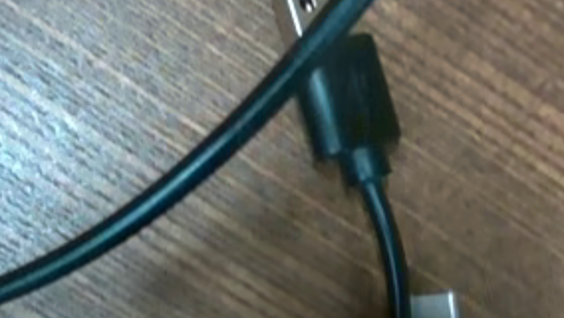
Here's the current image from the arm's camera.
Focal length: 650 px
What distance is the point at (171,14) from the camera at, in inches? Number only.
4.3
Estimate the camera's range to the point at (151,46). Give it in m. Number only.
0.107
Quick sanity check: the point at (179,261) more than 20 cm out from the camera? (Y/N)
N
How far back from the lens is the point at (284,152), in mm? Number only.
108
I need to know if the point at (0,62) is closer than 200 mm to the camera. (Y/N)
Y
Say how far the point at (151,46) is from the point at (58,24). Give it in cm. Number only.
1.5
